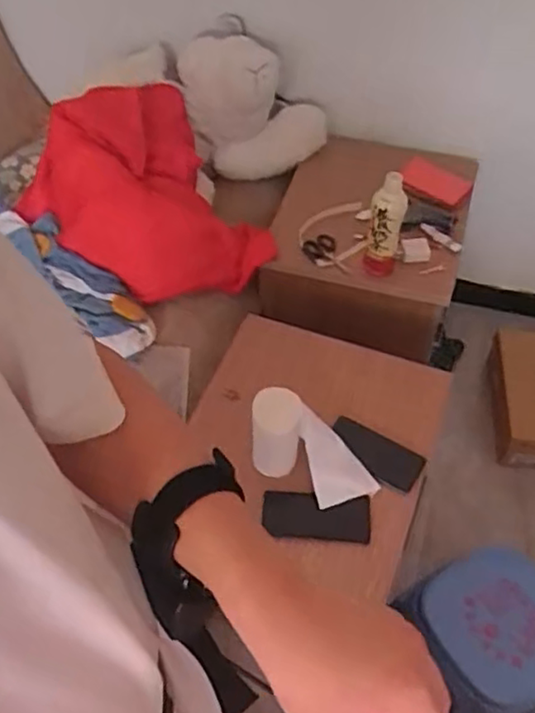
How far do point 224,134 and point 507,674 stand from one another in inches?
55.15

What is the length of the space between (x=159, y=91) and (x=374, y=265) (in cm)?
73.8

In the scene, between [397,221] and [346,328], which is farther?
[346,328]

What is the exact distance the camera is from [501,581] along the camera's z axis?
3.988 ft

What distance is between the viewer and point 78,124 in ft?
4.708

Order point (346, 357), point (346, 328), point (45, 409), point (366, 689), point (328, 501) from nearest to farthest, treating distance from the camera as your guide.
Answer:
point (366, 689) → point (45, 409) → point (328, 501) → point (346, 357) → point (346, 328)

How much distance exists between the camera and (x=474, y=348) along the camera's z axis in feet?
6.421

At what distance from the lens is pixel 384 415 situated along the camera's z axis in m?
1.240

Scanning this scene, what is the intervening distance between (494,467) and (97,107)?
1.335 metres

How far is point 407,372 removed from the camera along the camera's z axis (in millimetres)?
1262

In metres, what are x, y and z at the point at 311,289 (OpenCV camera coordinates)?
(0.101, -0.153, 1.530)

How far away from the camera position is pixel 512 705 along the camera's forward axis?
1.098 metres

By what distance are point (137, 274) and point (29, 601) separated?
4.042ft

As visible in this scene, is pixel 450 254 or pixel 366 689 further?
pixel 450 254

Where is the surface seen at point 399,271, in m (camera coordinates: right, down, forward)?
(0.290, -0.185, 1.460)

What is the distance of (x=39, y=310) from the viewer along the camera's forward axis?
35.6cm

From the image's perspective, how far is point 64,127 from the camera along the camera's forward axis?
1.438 metres

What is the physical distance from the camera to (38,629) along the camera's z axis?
272 mm

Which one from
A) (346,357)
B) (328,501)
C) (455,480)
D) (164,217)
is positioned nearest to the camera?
(328,501)

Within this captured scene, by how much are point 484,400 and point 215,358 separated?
82.7 cm

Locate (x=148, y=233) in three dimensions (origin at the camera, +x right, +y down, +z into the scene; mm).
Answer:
(-264, -272, 1466)

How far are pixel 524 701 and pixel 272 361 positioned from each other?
0.730m
